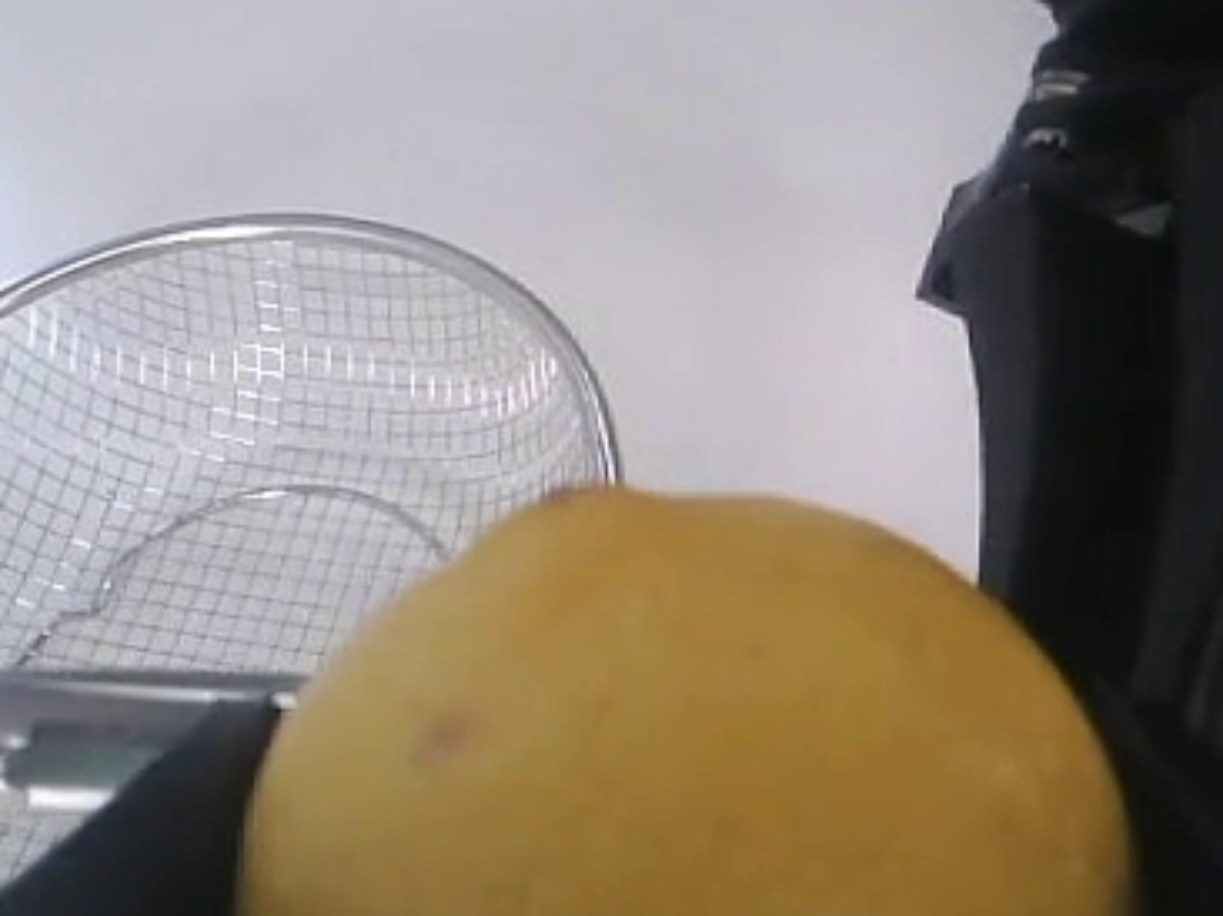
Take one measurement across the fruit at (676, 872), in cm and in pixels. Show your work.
True size ≈ 5.0 cm
Edge pixels: (245, 872), (1131, 872)
Apparent size = 1131 − 245 = 886 px
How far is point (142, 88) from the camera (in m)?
0.61
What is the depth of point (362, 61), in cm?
60.2
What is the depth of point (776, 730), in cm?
8.5
